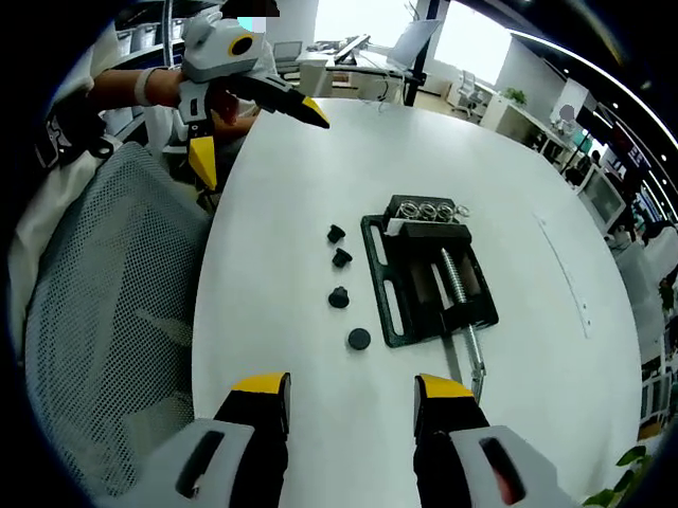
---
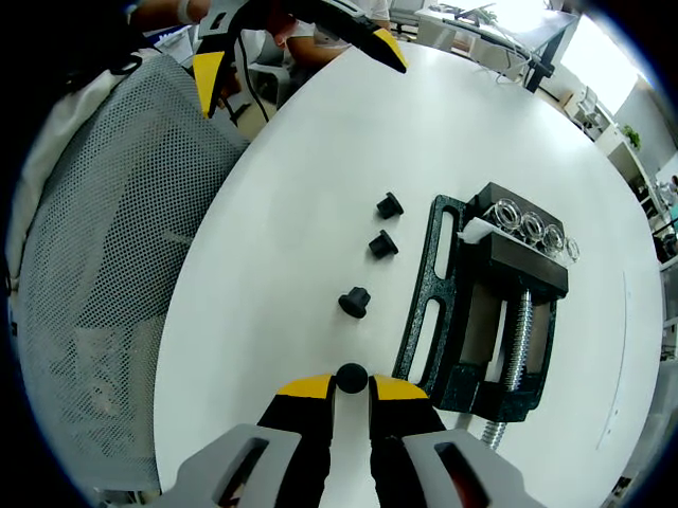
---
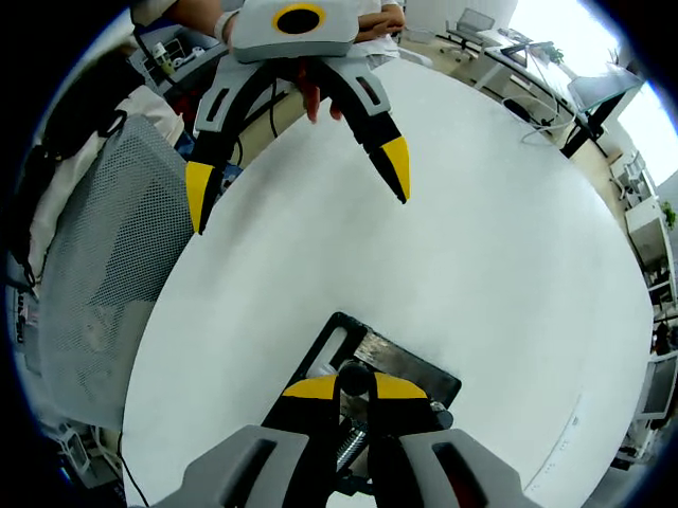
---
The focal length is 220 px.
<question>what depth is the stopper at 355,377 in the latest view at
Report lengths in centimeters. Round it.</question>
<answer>12 cm</answer>
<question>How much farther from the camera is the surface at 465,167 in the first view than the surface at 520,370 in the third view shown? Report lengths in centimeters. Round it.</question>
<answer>20 cm</answer>
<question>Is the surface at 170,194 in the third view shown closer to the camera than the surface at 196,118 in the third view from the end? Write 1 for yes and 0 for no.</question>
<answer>0</answer>
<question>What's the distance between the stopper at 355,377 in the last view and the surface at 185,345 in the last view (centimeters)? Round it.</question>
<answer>19 cm</answer>
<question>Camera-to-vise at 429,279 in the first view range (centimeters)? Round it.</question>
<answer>20 cm</answer>
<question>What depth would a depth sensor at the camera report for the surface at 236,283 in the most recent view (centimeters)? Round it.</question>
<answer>20 cm</answer>
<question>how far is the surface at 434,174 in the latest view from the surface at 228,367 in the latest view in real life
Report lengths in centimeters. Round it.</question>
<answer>30 cm</answer>
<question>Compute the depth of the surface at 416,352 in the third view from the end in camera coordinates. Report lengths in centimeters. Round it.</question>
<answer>19 cm</answer>
